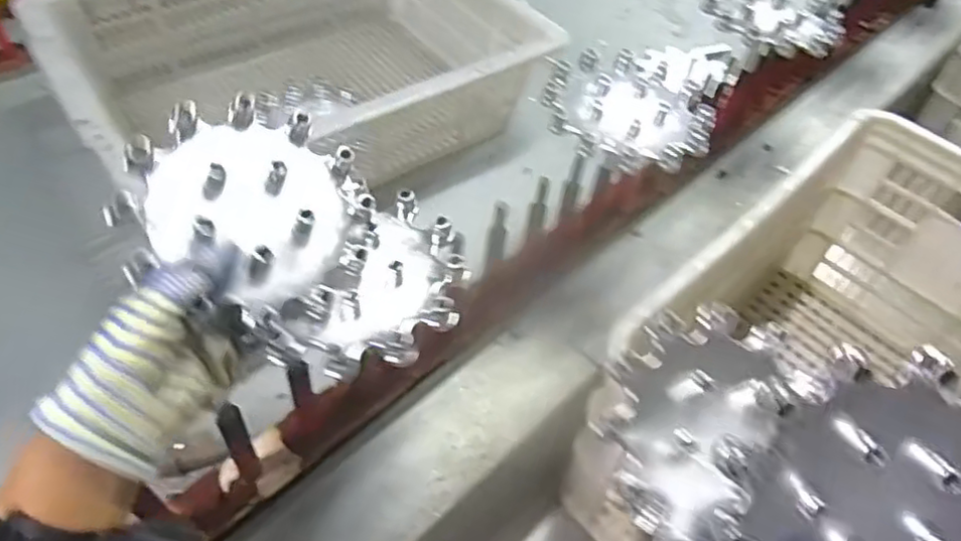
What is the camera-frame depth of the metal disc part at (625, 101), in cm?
60.2
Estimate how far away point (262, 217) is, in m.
0.39
